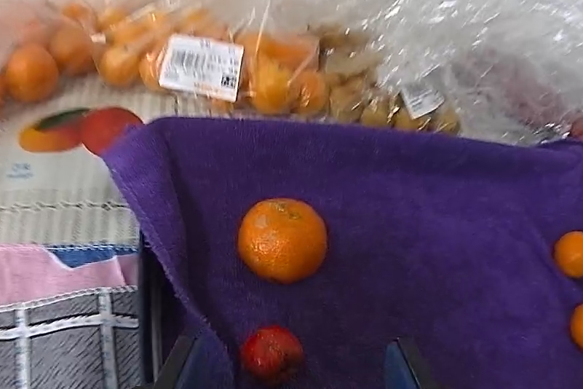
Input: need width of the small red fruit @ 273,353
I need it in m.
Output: 0.024 m
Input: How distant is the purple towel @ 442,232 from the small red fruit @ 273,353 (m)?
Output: 0.144 m
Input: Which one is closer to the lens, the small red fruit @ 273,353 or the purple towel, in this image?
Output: The small red fruit
